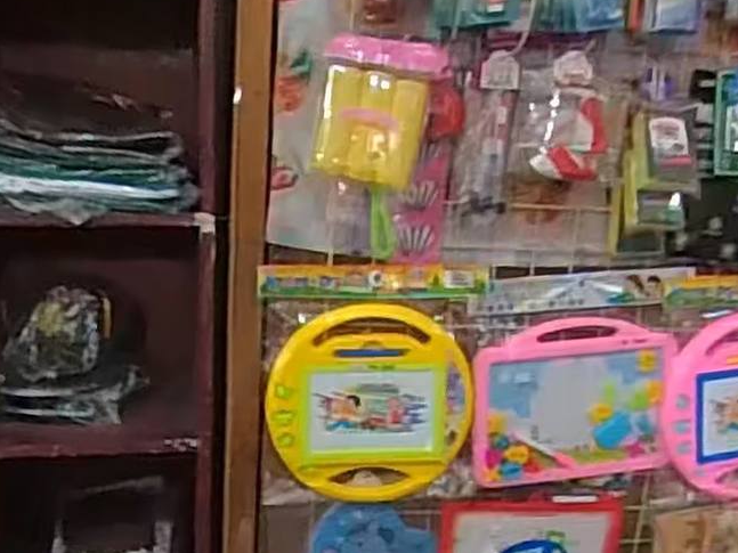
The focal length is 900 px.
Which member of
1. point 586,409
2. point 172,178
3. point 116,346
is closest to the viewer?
point 172,178

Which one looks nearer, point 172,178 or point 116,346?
point 172,178

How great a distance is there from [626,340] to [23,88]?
952 millimetres

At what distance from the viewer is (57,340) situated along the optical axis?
51.29 inches

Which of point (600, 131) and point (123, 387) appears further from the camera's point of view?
point (123, 387)

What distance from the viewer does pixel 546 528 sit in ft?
4.421

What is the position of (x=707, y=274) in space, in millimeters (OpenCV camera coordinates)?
(479, -2, 1309)

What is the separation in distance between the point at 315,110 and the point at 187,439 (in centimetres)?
49.5

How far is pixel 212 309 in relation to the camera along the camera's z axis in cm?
124.0

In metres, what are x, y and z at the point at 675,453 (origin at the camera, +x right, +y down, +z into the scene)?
(0.452, 0.261, 1.345)

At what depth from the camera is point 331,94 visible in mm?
1117

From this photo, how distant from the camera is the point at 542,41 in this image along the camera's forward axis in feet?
3.959

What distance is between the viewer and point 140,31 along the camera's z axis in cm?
138.3

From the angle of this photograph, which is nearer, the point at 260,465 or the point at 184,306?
the point at 260,465

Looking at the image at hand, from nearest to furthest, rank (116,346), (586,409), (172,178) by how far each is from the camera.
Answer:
(172,178)
(586,409)
(116,346)

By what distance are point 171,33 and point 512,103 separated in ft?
1.865

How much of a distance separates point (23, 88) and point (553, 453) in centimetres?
94.5

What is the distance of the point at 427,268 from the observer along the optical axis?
4.061 ft

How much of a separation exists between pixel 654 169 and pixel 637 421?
0.377m

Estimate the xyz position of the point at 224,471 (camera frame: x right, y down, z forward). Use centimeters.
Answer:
(-20.9, 28.1, 127.8)

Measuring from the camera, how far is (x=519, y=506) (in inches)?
54.56

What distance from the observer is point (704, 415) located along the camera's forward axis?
1330 millimetres

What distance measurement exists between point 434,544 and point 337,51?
714 mm
